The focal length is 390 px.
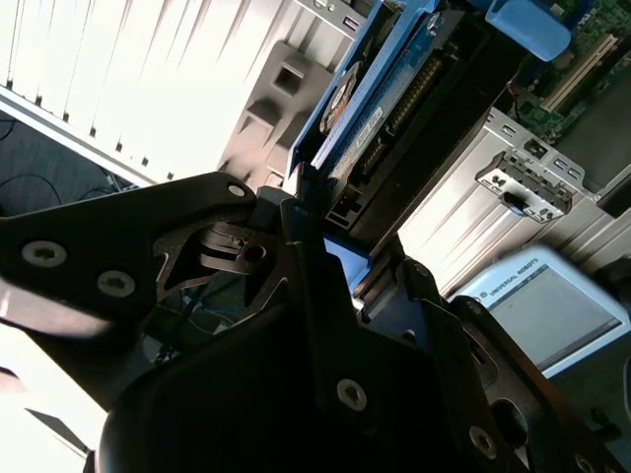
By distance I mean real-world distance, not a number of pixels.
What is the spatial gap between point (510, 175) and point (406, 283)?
29.9 centimetres

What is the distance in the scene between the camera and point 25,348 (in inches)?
2.54

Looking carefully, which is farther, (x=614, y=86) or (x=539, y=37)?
(x=614, y=86)

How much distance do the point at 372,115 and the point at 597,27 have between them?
415 millimetres

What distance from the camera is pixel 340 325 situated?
0.267 feet

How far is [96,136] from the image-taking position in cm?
54.8

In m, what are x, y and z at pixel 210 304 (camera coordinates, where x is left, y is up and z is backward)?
(0.469, -0.316, -1.767)

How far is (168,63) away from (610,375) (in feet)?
7.075

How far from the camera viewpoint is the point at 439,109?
0.117 m

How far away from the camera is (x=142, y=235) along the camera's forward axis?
0.265 feet

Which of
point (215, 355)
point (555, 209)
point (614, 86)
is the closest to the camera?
point (215, 355)

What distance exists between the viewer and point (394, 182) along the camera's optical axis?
12.8cm

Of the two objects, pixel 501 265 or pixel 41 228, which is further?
pixel 501 265

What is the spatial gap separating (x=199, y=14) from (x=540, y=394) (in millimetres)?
500

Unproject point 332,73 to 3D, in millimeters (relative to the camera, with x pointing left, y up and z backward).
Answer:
(-22, 192, -464)

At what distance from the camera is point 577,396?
183.7cm

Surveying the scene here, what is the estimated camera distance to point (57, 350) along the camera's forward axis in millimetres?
64

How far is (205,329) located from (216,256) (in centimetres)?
194.1

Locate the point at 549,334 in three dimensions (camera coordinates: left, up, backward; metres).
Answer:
(-0.357, -0.152, -0.586)

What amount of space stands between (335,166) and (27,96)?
0.579 metres

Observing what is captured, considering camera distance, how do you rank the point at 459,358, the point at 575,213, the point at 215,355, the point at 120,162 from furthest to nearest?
1. the point at 120,162
2. the point at 575,213
3. the point at 459,358
4. the point at 215,355

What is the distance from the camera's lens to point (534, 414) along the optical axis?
97 millimetres

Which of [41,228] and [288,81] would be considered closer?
[41,228]
